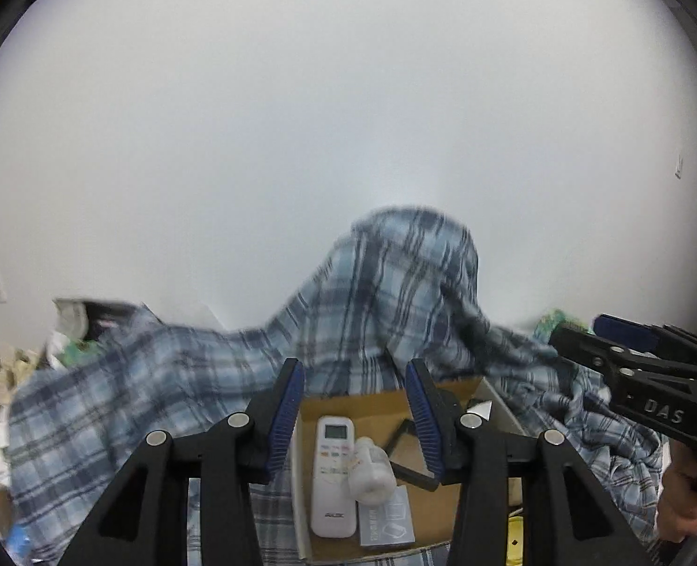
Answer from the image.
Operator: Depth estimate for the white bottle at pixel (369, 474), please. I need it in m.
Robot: About 0.195 meters
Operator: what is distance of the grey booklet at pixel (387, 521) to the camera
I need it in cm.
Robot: About 18.4 centimeters
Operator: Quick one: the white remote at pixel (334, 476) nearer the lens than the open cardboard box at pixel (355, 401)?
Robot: Yep
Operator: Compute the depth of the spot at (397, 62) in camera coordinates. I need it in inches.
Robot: About 12.0 inches
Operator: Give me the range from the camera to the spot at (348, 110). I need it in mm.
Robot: About 330 millimeters
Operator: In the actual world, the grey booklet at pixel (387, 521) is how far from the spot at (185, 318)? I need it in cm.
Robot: About 39.7 centimeters
